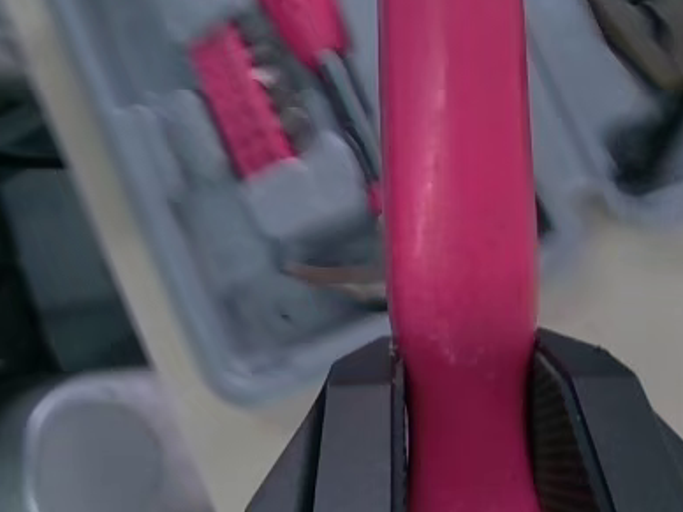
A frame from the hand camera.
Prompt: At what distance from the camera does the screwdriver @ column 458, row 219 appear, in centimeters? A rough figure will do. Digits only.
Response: 9

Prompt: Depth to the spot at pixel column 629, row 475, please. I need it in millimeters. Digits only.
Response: 62

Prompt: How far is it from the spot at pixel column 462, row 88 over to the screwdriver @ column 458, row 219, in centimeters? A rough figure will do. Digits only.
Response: 2

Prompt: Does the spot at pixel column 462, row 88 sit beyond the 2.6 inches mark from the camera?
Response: Yes

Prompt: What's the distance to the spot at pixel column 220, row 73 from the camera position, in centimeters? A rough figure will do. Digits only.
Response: 22

